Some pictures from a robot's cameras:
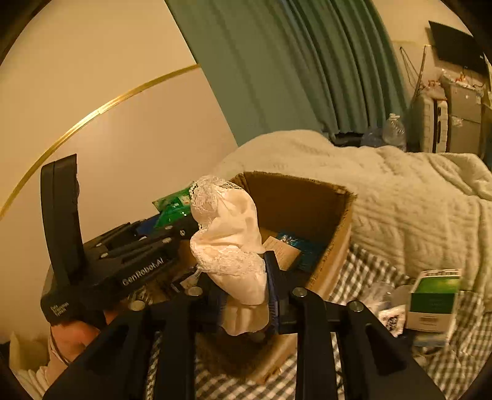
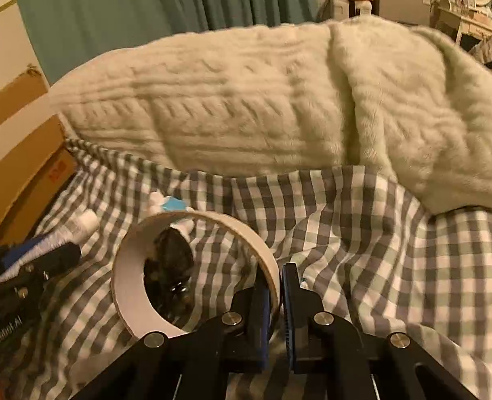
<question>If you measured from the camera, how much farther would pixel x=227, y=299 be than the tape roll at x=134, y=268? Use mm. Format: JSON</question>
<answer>{"answer_mm": 42}</answer>
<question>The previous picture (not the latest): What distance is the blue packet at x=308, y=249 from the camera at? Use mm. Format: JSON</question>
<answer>{"answer_mm": 317}</answer>
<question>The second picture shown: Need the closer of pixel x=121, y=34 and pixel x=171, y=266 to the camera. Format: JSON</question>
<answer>{"answer": "pixel x=171, y=266"}</answer>
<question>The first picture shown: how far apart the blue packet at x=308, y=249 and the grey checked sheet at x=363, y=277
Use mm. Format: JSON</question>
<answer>{"answer_mm": 127}</answer>
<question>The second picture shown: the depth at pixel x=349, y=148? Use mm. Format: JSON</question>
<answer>{"answer_mm": 175}</answer>
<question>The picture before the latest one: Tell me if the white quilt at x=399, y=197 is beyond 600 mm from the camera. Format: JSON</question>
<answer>{"answer": false}</answer>
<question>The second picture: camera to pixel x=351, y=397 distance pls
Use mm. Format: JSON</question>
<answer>{"answer_mm": 41}</answer>
